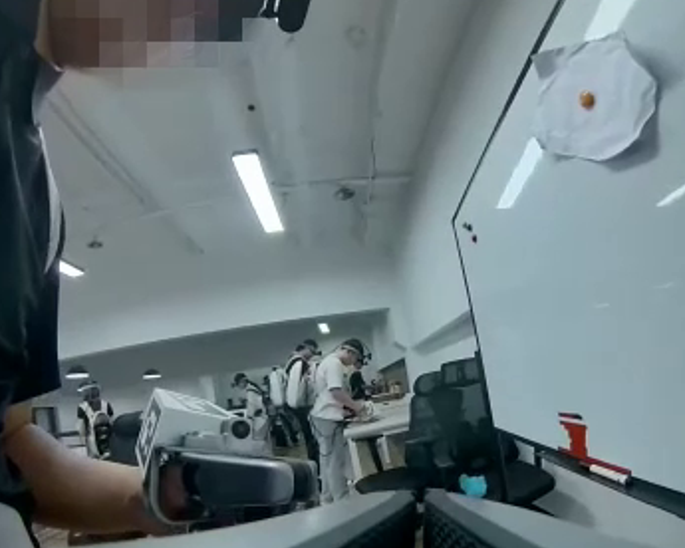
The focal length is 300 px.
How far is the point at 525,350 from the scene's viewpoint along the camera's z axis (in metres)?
0.70

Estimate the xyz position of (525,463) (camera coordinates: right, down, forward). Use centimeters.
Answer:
(100.5, 106.0, 125.4)

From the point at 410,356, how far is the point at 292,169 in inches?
117.77

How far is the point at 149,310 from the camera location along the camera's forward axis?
4479mm

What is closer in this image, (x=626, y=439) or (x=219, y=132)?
(x=626, y=439)

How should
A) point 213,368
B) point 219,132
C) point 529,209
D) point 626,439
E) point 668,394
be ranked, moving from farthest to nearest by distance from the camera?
1. point 213,368
2. point 219,132
3. point 529,209
4. point 626,439
5. point 668,394

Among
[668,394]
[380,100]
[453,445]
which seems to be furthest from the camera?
[380,100]

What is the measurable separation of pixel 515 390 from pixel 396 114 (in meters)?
2.38

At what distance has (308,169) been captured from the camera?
3.20 metres

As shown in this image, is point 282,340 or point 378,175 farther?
point 282,340

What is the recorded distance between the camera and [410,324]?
13.543 ft

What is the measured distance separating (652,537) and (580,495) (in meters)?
0.45

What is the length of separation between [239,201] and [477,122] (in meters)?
2.77

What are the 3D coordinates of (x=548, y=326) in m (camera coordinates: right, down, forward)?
(0.475, 0.105, 0.582)

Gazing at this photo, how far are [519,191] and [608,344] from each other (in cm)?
45.2

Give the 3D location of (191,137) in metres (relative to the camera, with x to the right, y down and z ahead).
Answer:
(-1.387, -1.251, 2.741)

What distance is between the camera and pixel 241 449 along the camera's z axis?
0.802ft

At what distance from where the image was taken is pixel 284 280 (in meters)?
4.54

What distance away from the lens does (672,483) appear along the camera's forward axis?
0.19 metres

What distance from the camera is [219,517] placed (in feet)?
0.58

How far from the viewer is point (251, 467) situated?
0.17 m

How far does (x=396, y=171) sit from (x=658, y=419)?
10.286 ft

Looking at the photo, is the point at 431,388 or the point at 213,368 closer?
the point at 431,388
